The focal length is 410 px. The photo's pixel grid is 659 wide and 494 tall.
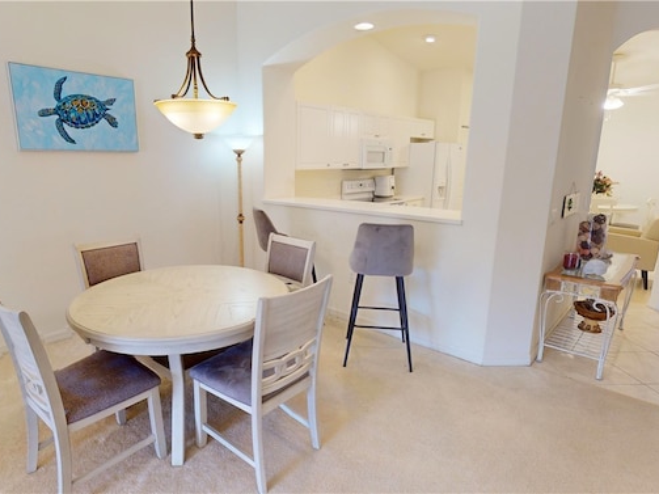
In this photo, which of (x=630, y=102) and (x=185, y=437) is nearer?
(x=185, y=437)

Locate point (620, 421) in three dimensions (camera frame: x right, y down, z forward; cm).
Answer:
(163, 98, 234)

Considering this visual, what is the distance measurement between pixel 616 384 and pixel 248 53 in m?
3.99

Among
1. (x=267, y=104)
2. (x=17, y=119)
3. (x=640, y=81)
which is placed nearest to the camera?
(x=17, y=119)

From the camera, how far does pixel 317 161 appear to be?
4.51 meters

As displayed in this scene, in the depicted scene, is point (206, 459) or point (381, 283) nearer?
point (206, 459)

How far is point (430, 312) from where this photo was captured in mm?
3124

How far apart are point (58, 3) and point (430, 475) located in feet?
12.2

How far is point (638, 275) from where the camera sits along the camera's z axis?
5.23 metres

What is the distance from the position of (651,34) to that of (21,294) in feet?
19.2

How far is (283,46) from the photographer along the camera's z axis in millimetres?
3539

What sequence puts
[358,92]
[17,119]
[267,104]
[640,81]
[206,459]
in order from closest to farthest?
[206,459], [17,119], [267,104], [358,92], [640,81]

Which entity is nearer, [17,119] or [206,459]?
[206,459]

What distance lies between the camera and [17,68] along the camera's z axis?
2.61m

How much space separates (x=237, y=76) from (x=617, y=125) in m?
6.67

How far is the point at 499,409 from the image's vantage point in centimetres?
241

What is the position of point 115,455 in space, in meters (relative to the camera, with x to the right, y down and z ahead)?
(-1.04, 1.01, 1.94)

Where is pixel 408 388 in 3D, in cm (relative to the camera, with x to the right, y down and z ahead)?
(50, 90, 260)

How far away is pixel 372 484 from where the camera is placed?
1.83m

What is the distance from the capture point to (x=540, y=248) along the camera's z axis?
8.93 feet

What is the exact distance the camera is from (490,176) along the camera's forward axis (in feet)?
8.81

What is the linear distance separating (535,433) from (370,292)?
61.4 inches

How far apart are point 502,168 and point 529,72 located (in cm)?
58
